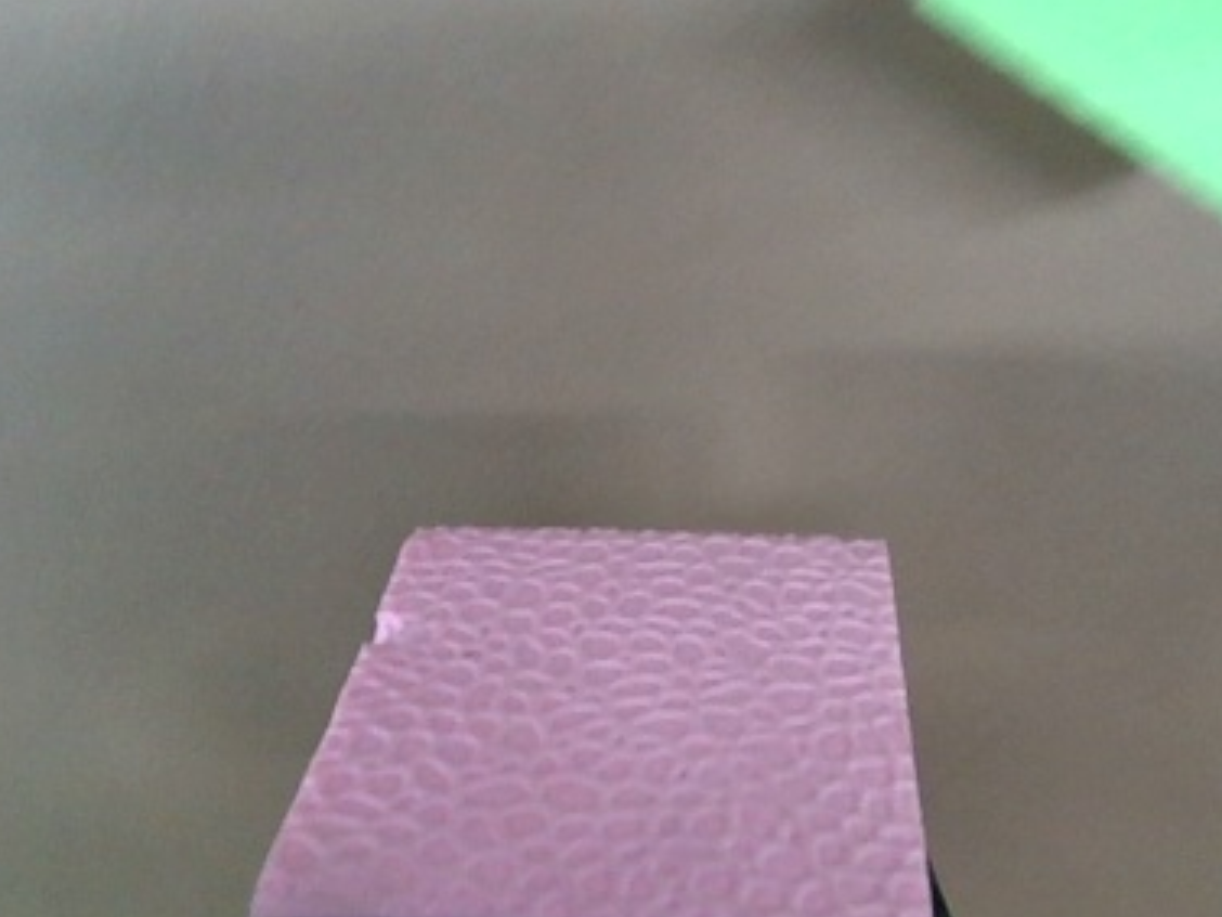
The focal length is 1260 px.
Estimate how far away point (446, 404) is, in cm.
25.0
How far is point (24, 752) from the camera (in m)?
0.297
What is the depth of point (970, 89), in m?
0.213
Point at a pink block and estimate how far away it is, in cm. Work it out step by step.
Location: (593, 908)
Edge pixels: (271, 853), (924, 853)
Size in pixels = 924 - 271 = 653 px
Physical size ≈ 6.0 cm
Depth = focal length · physical size / size in pixels = 1260 · 6.0 / 653 = 11.6 cm
